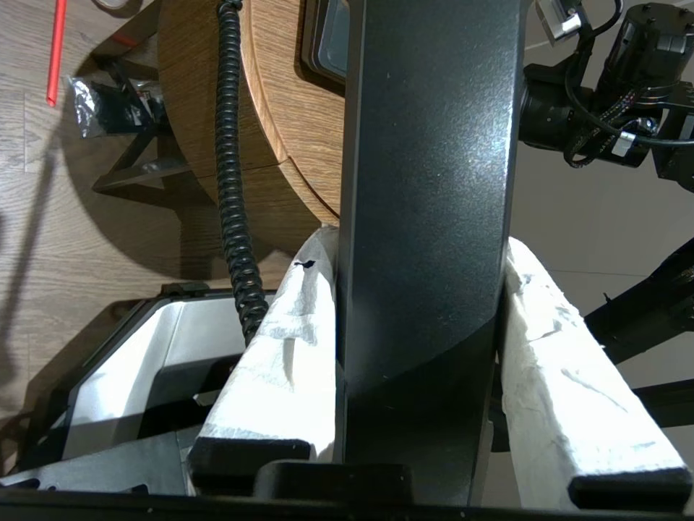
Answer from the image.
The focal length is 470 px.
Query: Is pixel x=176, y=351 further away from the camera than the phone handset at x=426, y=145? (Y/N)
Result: Y.
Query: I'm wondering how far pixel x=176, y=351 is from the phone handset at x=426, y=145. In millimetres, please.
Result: 661 millimetres.
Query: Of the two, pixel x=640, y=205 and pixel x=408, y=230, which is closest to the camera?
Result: Pixel x=408, y=230.
